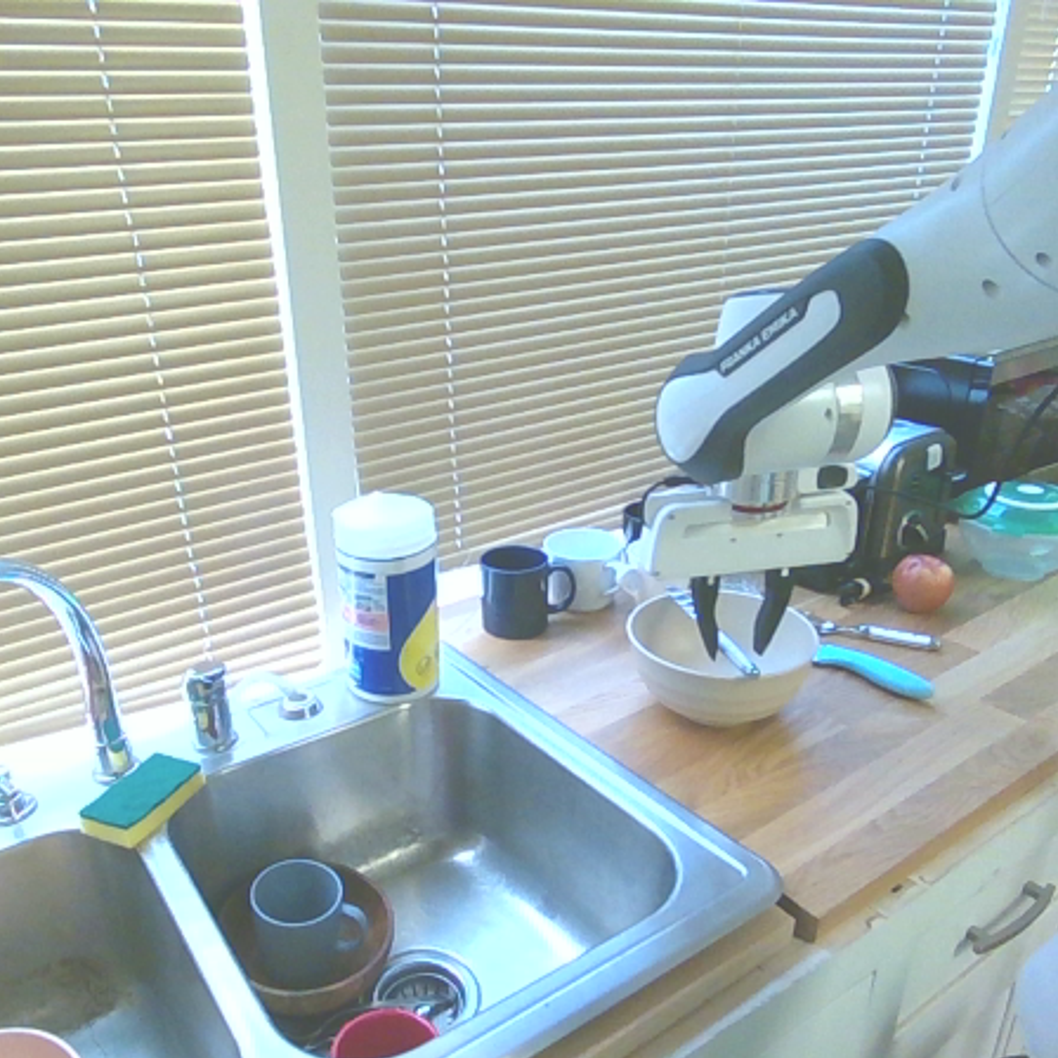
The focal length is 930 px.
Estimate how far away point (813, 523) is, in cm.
85.5
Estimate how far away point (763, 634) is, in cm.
91.2
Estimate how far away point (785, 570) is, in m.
0.877
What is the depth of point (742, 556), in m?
0.857
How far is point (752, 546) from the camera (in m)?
0.855
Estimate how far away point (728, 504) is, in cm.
83.5
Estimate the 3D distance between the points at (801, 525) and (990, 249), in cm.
40.0
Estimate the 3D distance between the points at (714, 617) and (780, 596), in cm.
6.6
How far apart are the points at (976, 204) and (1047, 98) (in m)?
0.053
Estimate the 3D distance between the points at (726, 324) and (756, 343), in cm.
17.7
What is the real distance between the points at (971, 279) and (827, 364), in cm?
9.0
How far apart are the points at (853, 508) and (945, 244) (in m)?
0.381
